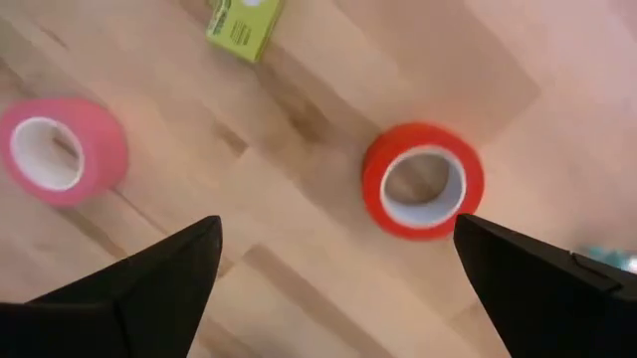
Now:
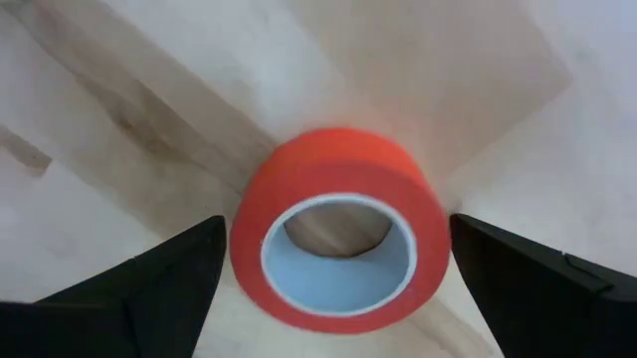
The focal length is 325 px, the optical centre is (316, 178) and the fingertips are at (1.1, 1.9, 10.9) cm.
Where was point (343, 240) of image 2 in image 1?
[417, 193]
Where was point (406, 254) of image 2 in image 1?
[460, 184]
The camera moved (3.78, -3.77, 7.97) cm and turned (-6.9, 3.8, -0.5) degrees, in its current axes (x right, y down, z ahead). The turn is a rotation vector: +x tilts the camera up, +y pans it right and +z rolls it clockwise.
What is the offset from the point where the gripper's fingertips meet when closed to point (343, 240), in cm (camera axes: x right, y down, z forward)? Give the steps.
Same point in image 1: (417, 193)
Lens distortion: small
With the camera's turn undone = (417, 193) rotated by (6.9, -3.8, 0.5) degrees = (394, 155)
Parallax in y = 155 − 240 = -85 px
Pixels from centre = 155 − 178 = -23 px
Depth = (focal length × move down − pixels from centre × move ahead) ÷ parallax = (325 × (-3.77) − (-23) × 7.97) ÷ (-85) = (-1225.25 − (-183.31)) ÷ (-85) = -1041.94 ÷ (-85) = 12.3 cm
Right of the camera = (x − centre x) × depth ÷ focal length = (343 − 316) × 12.3 ÷ 325 = 1.0 cm
Down from the camera = (y − centre y) × depth ÷ focal length = (240 − 178) × 12.3 ÷ 325 = 2.3 cm
Offset = (right, down, depth) − fingertips = (1.0, 2.3, 12.3) − (1.1, 1.9, 10.9) = (-0.1, 0.4, 1.4) cm
Between the fingers? maybe
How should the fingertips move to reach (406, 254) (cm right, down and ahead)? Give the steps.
Same point in image 1: (460, 184)
Lens distortion: small
With the camera's turn undone = (460, 184) rotated by (6.9, -3.8, 0.5) degrees = (436, 146)
Parallax in y = 146 − 254 = -108 px
Pixels from centre = 146 − 178 = -32 px
Depth = (focal length × move down − pixels from centre × move ahead) ÷ parallax = (325 × (-3.77) − (-32) × 7.97) ÷ (-108) = (-1225.25 − (-255.04)) ÷ (-108) = -970.21 ÷ (-108) = 9.0 cm
Right of the camera = (x − centre x) × depth ÷ focal length = (406 − 316) × 9.0 ÷ 325 = 2.5 cm
Down from the camera = (y − centre y) × depth ÷ focal length = (254 − 178) × 9.0 ÷ 325 = 2.1 cm
Offset = (right, down, depth) − fingertips = (2.5, 2.1, 9.0) − (1.1, 1.9, 10.9) = (1.4, 0.2, -1.9) cm
Between the fingers? yes
